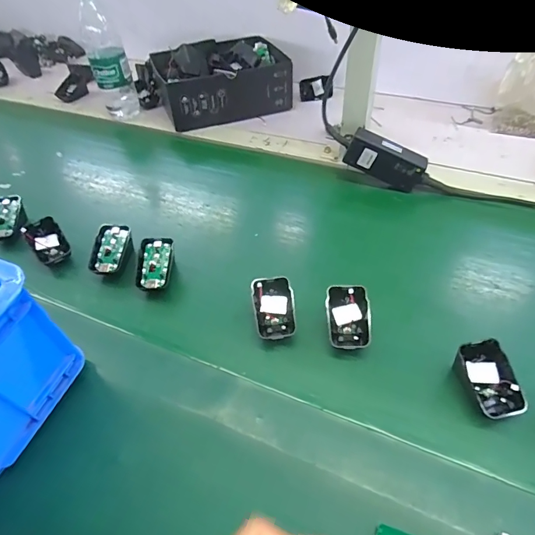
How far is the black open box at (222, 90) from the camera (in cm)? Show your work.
Edge pixels: (159, 93), (292, 66)
Physical size: about 27.0 cm
Size in pixels = sqrt((292 - 159)^2 + (93 - 66)^2) = 136 px
Focal length: about 410 px
Distance = focal length * physical size / size in pixels = 410 * 27.0 / 136 = 81.4 cm
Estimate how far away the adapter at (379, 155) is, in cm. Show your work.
Edge pixels: (349, 143), (421, 179)
Physical size: about 12.1 cm
Size in pixels = sqrt((421 - 349)^2 + (179 - 143)^2) = 80 px
Distance = focal length * physical size / size in pixels = 410 * 12.1 / 80 = 62.0 cm
